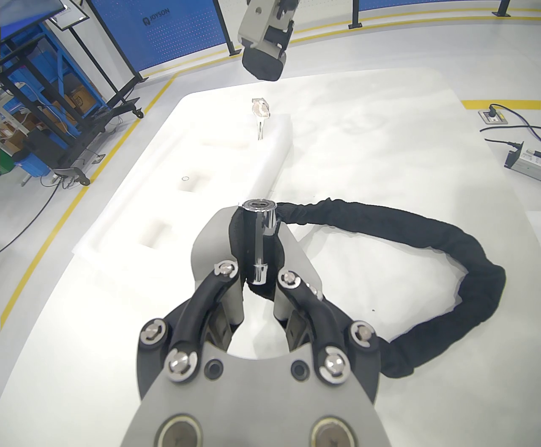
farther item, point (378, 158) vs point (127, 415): Point (378, 158).
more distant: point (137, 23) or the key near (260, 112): Point (137, 23).
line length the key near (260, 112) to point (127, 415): 39 centimetres.
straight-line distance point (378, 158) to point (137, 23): 355 centimetres.
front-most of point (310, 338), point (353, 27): Point (310, 338).
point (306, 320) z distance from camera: 7 centimetres.
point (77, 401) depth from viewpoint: 19 centimetres.
